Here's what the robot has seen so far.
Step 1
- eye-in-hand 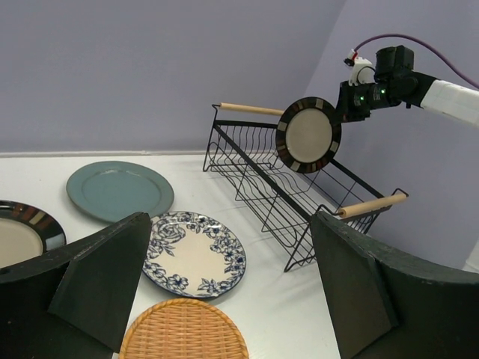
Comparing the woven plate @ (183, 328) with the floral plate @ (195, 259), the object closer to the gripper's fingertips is the woven plate.
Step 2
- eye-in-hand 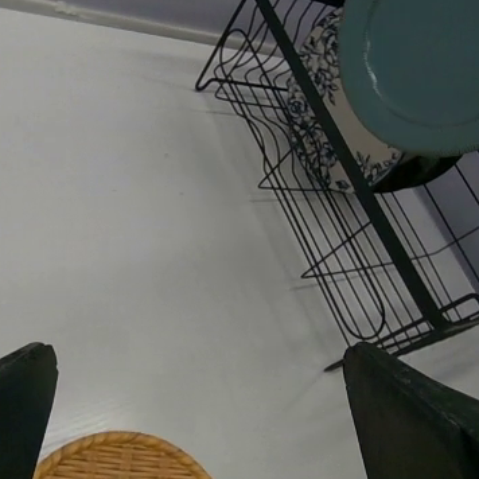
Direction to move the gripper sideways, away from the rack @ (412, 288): left.
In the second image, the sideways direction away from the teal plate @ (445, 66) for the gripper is left.
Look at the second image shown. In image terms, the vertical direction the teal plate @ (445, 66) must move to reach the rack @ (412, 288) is down.
